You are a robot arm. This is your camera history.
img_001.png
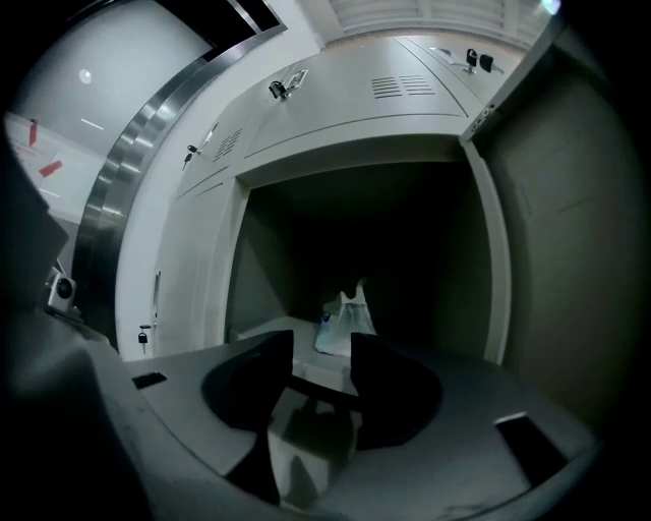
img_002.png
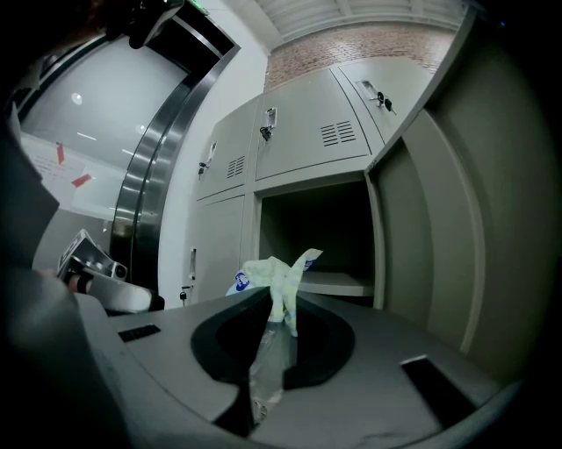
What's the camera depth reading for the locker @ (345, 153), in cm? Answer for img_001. 12.8 cm.
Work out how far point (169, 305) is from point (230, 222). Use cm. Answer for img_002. 42.7 cm.
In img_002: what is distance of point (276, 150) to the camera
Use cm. 31.2 cm.
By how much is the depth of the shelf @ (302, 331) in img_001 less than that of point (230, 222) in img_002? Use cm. 8.5 cm.
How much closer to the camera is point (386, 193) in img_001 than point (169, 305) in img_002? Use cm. 18.4 cm.
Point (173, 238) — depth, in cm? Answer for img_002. 43.0 cm.
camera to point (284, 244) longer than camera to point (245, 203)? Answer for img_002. Yep.
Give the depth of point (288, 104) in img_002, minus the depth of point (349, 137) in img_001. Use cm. 21.0 cm.
